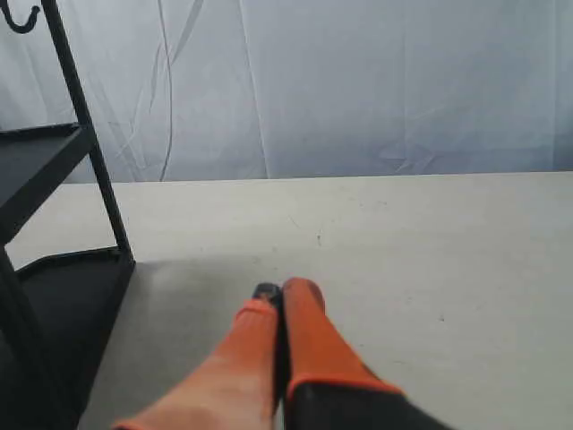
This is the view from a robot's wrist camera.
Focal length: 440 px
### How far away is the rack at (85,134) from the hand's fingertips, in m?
0.379 m

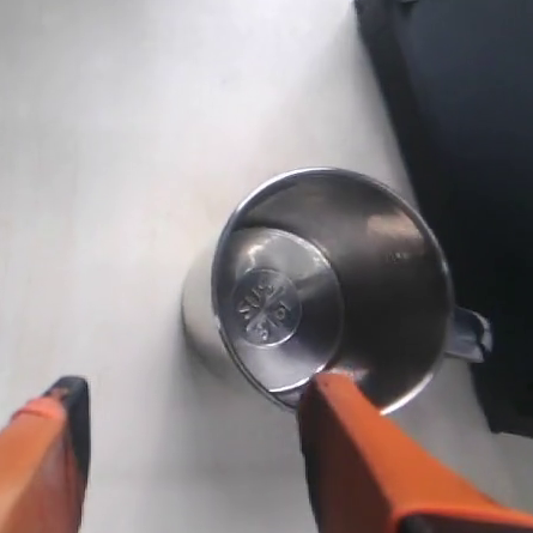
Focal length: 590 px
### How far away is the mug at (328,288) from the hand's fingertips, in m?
0.149 m

